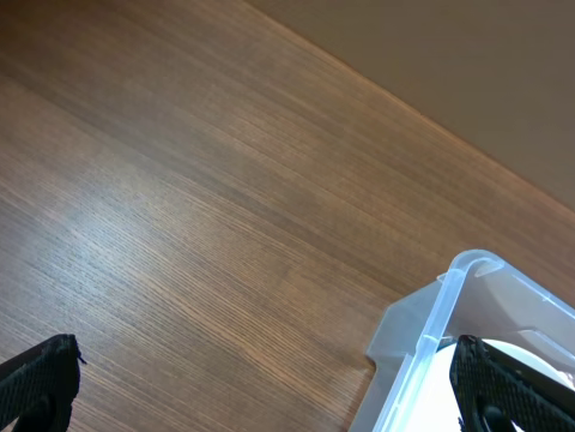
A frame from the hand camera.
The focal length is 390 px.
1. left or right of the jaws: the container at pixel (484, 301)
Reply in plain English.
Right, that's it.
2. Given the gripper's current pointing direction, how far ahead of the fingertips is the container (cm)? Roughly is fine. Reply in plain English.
19 centimetres more.
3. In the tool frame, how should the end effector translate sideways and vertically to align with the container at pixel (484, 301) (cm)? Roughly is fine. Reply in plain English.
Shift 18 centimetres to the right and 14 centimetres down.
